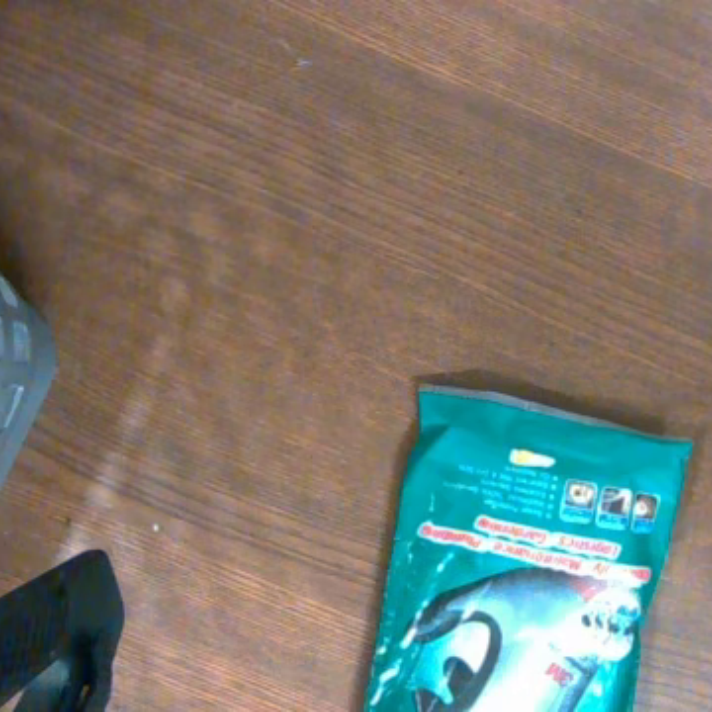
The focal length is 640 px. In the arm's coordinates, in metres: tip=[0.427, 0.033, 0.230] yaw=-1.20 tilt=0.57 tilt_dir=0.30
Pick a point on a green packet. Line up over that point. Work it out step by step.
Green packet: pixel (542, 487)
Spot straight below the gripper: (416, 473)
Error right in the picture ≈ 0.062 m
Error up in the picture ≈ -0.006 m
Picture right, in the arm's axes = (cos(yaw), sin(yaw)) = (cos(-1.20), sin(-1.20)) = (0.362, -0.932)
Picture up, in the arm's axes = (-sin(yaw), cos(yaw)) = (0.932, 0.362)
Move = error right * picture right + error up * picture up = 0.062 * (0.362, -0.932) + (-0.006) * (0.932, 0.362) = (0.017, -0.060) m
New position = tip + move = (0.427, 0.033) + (0.017, -0.060) = (0.444, -0.027) m
Distance to move = sqrt(0.017^2 + (-0.060)^2) = 0.062 m
Already lined up (within 0.02 m)? 0.062 >= 0.02, so no
